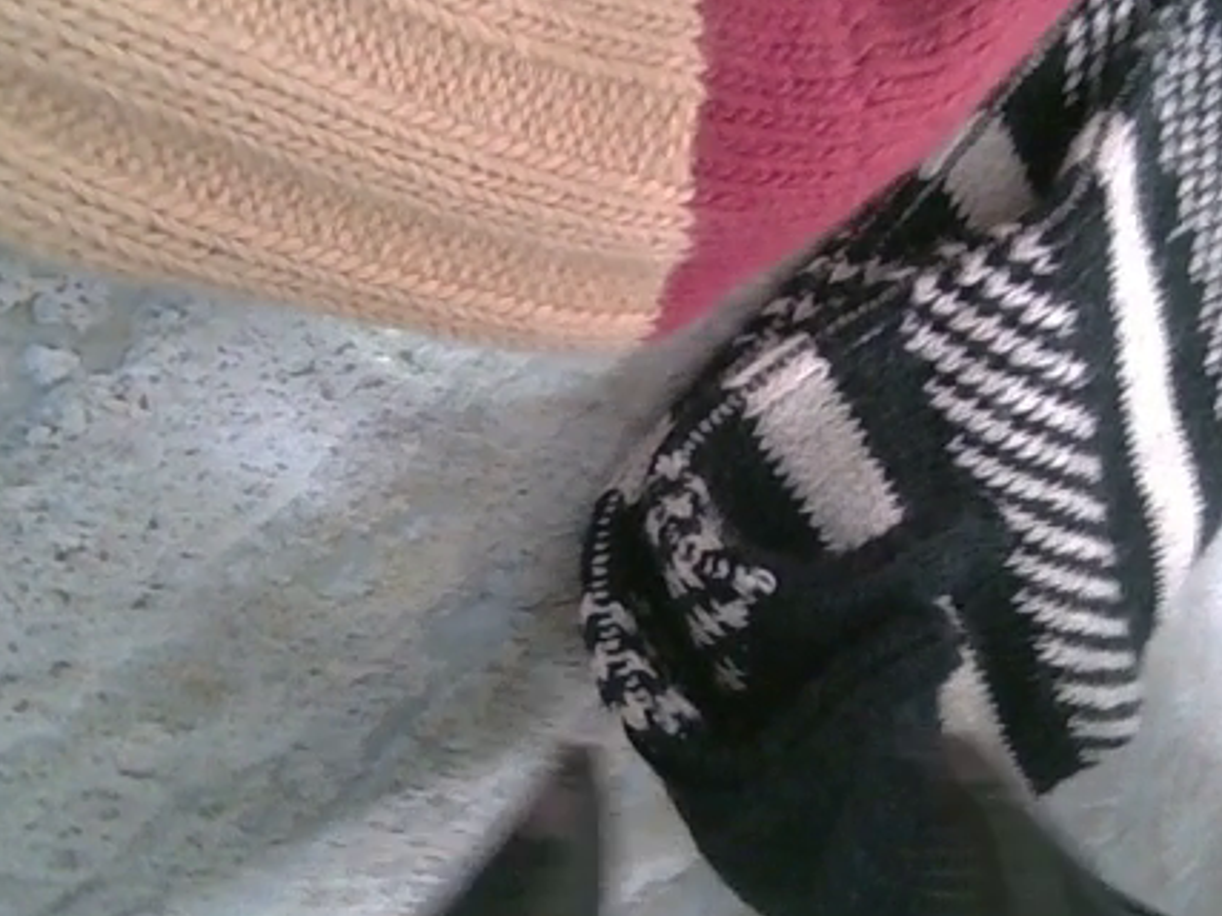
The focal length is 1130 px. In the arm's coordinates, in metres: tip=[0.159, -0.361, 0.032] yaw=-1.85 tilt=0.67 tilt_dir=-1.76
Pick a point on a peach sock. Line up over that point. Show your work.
Peach sock: pixel (273, 10)
Where the gripper would land: (741, 774)
Error right in the image ≈ -0.025 m
Error up in the image ≈ 0.065 m
Image right, in the arm's axes = (cos(yaw), sin(yaw)) = (cos(-1.85), sin(-1.85)) = (-0.276, -0.961)
Image up, in the arm's axes = (-sin(yaw), cos(yaw)) = (0.961, -0.276)
Move = error right * image right + error up * image up = -0.025 * (-0.276, -0.961) + 0.065 * (0.961, -0.276) = (0.069, 0.006) m
Goal = tip + move = (0.159, -0.361) + (0.069, 0.006) = (0.228, -0.355) m
Distance to move = sqrt(0.069^2 + 0.006^2) = 0.069 m
Lined up already (within 0.02 m)? 0.069 >= 0.02, so no
